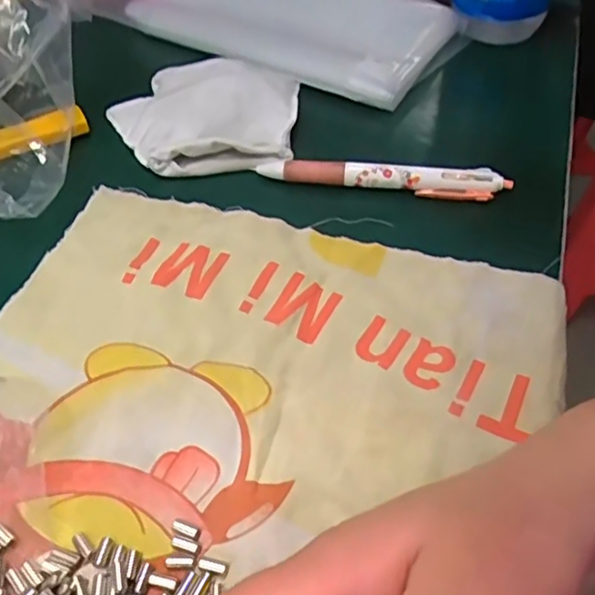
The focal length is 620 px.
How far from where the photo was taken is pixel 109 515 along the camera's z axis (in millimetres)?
238

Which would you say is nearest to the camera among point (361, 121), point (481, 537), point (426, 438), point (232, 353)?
point (481, 537)

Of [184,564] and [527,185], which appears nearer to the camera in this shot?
[184,564]

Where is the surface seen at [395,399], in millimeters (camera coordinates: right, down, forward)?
(43, 44, 268)

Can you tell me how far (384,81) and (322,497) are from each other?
276mm

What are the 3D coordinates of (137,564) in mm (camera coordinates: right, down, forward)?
(-58, 96, 224)

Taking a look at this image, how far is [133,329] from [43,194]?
0.091 m

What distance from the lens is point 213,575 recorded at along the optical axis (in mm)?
221

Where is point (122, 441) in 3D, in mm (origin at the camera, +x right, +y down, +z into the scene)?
(-73, 60, 257)

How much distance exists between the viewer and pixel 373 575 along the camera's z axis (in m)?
0.160

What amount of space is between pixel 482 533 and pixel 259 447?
0.110 m

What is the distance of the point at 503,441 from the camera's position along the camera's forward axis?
0.255 meters

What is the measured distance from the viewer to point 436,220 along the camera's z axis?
342 millimetres

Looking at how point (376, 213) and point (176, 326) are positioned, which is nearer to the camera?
point (176, 326)

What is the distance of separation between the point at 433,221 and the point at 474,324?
0.071m

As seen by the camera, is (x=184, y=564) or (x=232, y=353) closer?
(x=184, y=564)

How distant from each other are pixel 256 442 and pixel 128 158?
202 millimetres

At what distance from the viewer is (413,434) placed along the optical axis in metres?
0.259

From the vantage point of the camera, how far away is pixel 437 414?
26.2cm

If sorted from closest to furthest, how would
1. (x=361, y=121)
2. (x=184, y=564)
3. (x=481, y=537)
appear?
(x=481, y=537), (x=184, y=564), (x=361, y=121)

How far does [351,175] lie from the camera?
35.2 cm

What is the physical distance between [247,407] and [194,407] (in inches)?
0.91

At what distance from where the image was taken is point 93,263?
0.320 metres
